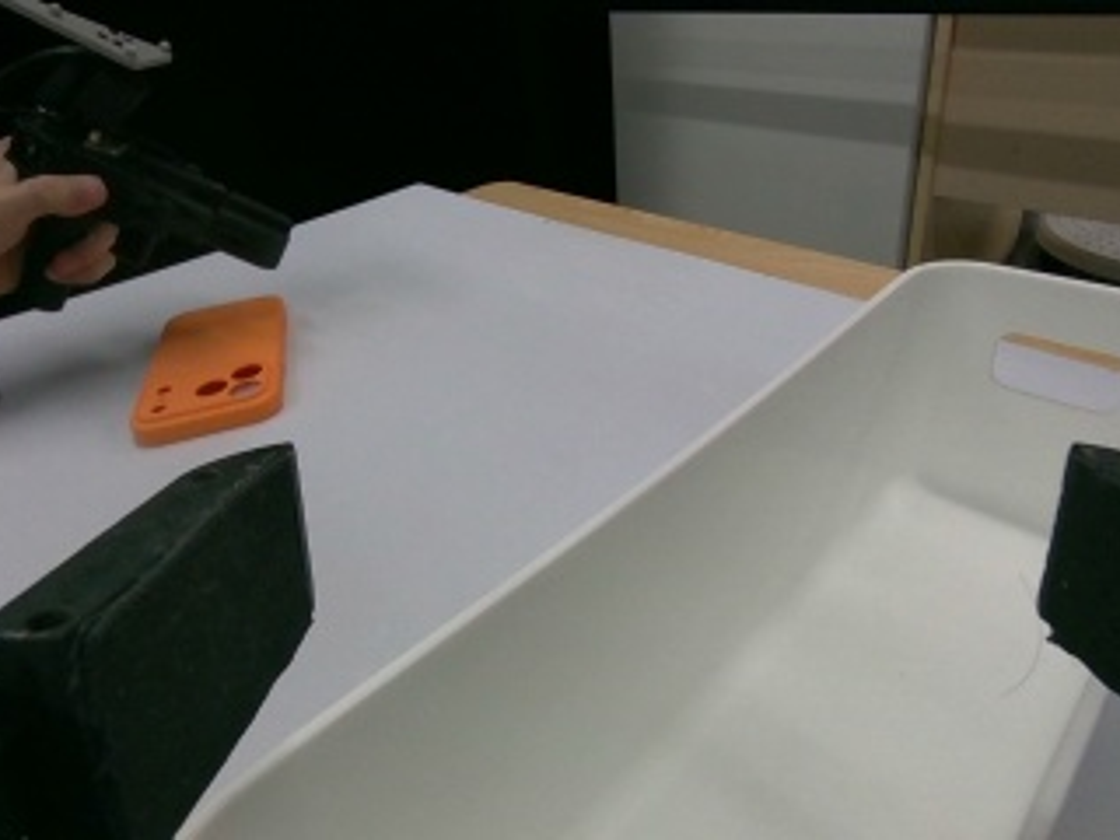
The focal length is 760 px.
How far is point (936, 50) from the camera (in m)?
1.31
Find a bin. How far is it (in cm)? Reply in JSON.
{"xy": [946, 579], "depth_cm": 26.2}
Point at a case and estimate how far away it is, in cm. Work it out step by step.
Location: (215, 369)
Edges: (146, 384), (283, 356)
Apparent span = √((283 - 146)² + (384 - 356)²) = 140 px
Physical span ≈ 7.4 cm
Distance = focal length · physical span / apparent span = 760 · 7.4 / 140 = 40.2 cm
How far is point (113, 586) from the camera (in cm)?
6.2
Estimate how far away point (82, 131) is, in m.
0.41
